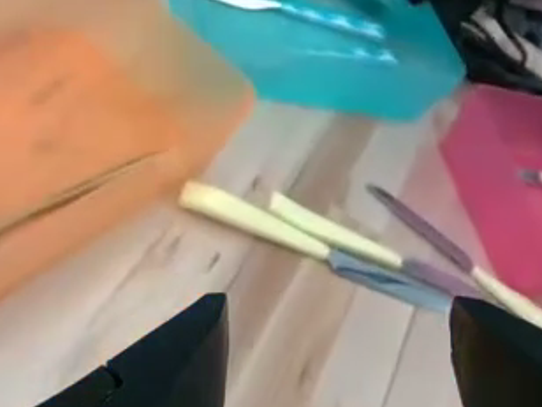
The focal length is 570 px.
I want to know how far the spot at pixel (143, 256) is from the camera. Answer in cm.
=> 34.9 cm
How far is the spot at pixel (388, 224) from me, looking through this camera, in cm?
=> 44.9 cm
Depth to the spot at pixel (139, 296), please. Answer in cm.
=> 33.2 cm
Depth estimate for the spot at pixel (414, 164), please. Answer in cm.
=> 50.9 cm
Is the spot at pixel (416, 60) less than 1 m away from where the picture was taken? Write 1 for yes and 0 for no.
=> 1
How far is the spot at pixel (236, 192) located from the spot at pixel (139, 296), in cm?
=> 11.2 cm
